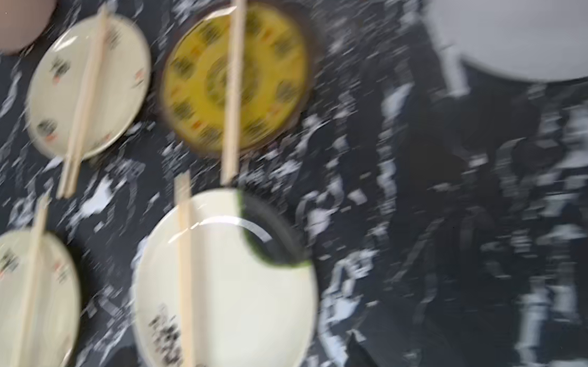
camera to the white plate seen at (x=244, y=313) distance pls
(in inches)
Approx. 10.9 inches
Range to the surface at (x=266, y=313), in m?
Approx. 0.272 meters
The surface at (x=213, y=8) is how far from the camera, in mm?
Approx. 326 millimeters
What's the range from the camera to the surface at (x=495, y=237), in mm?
Approx. 264 millimeters
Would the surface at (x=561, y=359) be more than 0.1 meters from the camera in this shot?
Yes
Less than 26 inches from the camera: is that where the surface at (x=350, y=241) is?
Yes
